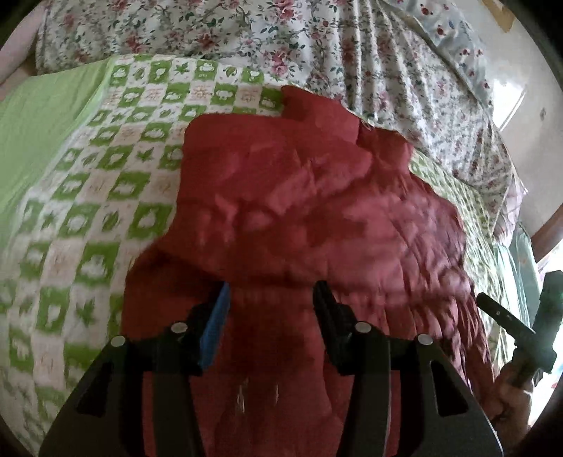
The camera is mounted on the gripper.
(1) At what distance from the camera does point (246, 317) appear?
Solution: 5.4 in or so.
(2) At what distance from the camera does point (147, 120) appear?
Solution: 9.8 in or so.
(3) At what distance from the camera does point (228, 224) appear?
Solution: 5.7 in or so.
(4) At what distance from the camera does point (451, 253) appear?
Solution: 8.5 in or so.
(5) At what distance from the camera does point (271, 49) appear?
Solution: 10.9 in or so.
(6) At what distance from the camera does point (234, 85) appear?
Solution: 11.8 in or so.
